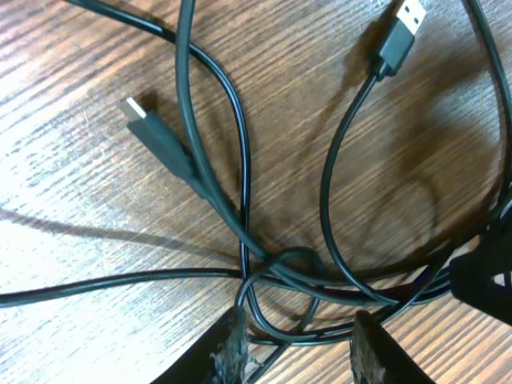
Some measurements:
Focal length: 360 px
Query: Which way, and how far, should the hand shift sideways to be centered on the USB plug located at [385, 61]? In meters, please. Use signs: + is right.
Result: 0.031
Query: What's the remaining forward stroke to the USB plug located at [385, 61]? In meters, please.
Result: 0.070
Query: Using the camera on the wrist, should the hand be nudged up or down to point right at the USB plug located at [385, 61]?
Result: up
